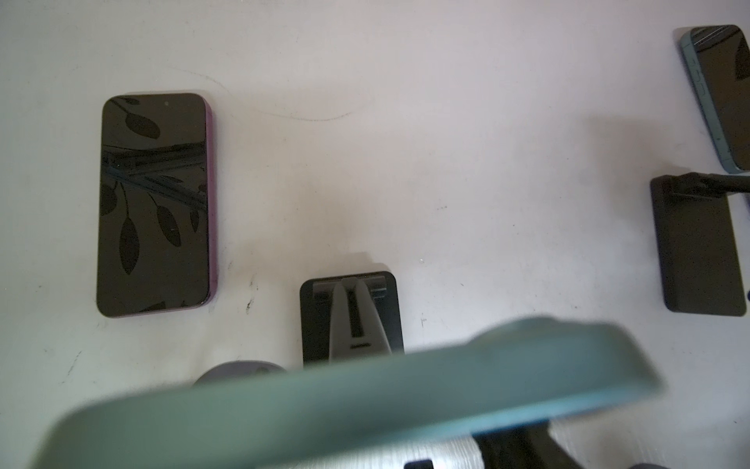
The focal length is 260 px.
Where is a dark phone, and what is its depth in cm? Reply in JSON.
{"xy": [154, 267], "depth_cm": 17.6}
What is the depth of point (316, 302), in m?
0.183
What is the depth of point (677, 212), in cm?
23.3
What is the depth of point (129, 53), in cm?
20.5
